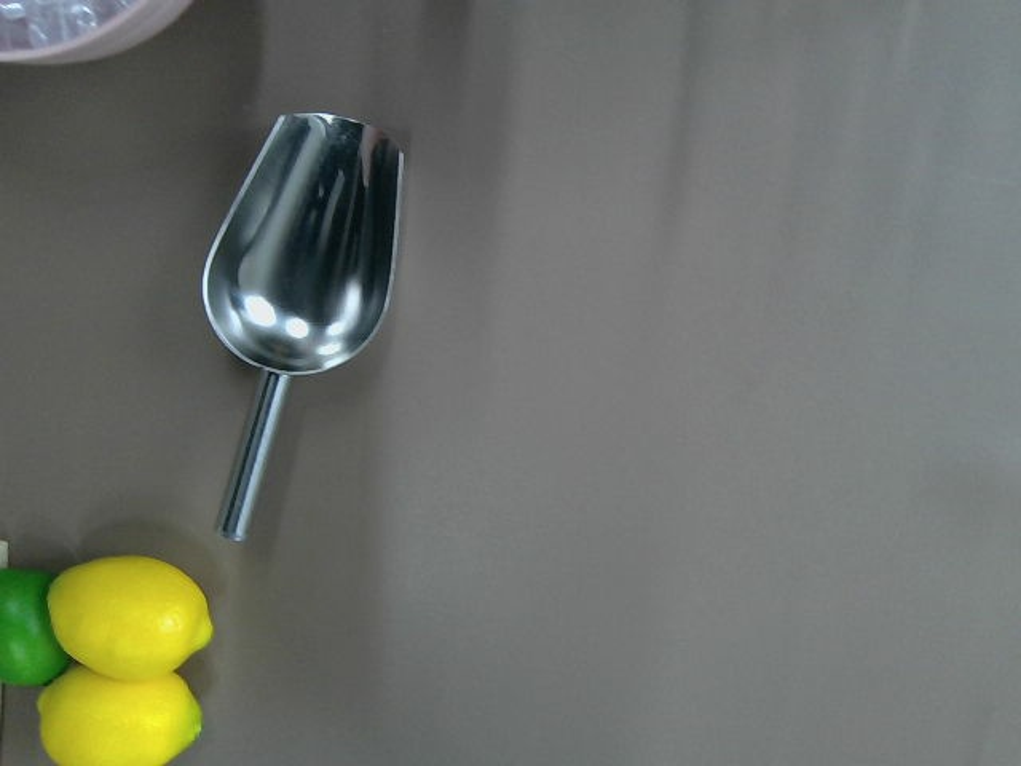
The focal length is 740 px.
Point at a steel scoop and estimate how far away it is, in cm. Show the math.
Pixel: (299, 264)
Edges: (203, 284), (350, 357)
Span in the image = √((350 - 203)² + (357 - 284)²) = 164 px
True span ≈ 9.1 cm
Distance from the camera = focal length · true span / span in the image = 740 · 9.1 / 164 = 41.1 cm
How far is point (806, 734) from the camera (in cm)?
50.0
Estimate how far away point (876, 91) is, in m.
0.438
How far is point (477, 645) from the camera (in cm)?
48.6
